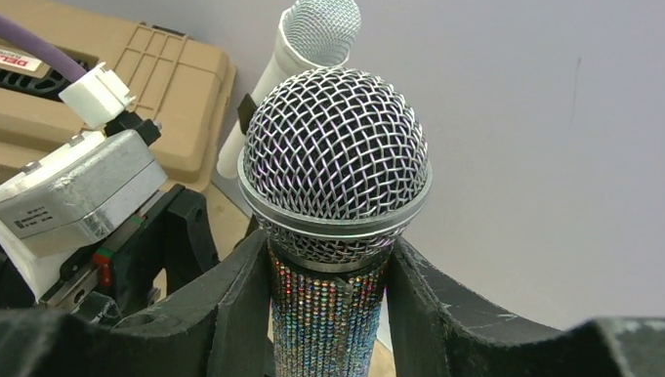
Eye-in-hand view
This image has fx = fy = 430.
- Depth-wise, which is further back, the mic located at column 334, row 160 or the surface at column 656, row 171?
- the surface at column 656, row 171
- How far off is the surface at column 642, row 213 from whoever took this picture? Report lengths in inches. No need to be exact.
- ~14 inches
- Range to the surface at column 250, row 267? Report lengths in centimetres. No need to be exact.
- ~11 centimetres
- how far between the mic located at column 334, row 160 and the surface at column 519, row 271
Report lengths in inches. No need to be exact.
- ~16 inches
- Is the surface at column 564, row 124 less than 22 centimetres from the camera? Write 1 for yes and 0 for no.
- 0
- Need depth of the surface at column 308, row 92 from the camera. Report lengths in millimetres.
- ~100 millimetres
